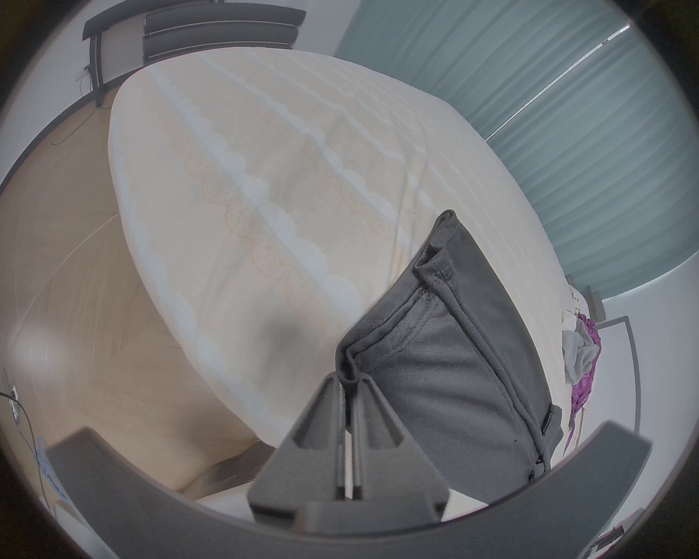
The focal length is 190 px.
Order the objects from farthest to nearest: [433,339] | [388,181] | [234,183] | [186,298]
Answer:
[388,181] > [433,339] > [234,183] > [186,298]

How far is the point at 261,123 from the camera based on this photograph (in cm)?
12.4

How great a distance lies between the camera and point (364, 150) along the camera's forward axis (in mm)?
168

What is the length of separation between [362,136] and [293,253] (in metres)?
0.167

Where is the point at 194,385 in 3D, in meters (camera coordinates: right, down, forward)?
(-0.083, 0.058, 0.076)

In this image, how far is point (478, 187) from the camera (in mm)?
296

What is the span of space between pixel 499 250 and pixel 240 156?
342 millimetres

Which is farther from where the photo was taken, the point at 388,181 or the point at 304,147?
the point at 388,181

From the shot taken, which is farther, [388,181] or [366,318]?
[388,181]

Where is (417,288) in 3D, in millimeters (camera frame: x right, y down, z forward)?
(48, 6, 128)

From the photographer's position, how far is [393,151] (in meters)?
0.192

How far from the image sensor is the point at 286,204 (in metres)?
0.112

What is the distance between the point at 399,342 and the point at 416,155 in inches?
9.28

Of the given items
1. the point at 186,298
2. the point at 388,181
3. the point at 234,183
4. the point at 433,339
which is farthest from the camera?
the point at 388,181

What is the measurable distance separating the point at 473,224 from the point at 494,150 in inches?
56.42

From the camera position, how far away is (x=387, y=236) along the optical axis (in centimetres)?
14.0

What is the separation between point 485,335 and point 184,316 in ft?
0.712

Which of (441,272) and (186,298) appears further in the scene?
(441,272)

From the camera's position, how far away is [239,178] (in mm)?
102

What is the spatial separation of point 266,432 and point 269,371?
0.119 feet

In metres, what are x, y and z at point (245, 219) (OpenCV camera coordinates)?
(-0.059, -0.035, 0.097)

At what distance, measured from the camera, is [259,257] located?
96 millimetres

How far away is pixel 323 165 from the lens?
0.448 ft
